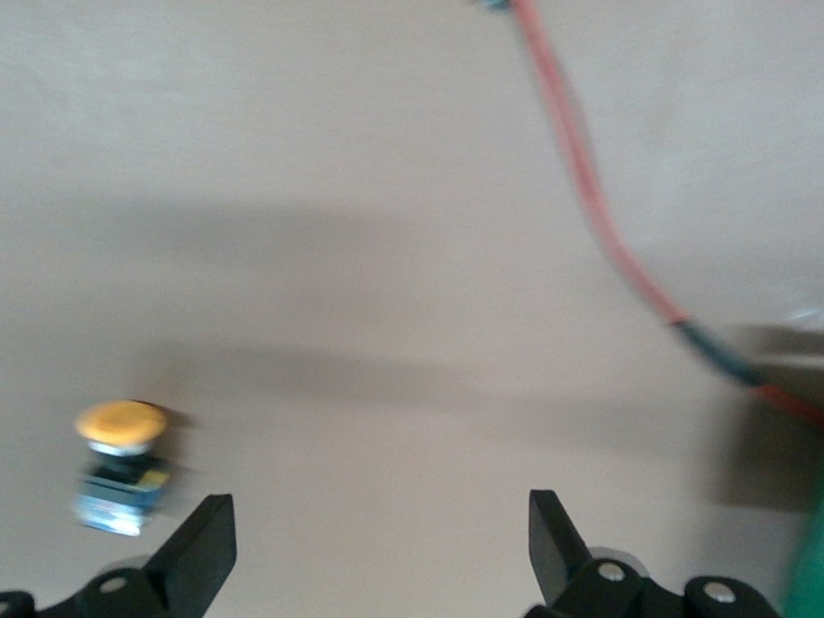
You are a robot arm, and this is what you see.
The remaining forward travel before the fingers are even with the yellow-capped button is 0.126 metres.
The lateral offset of the yellow-capped button from the gripper fingertips is 0.166 metres to the left.
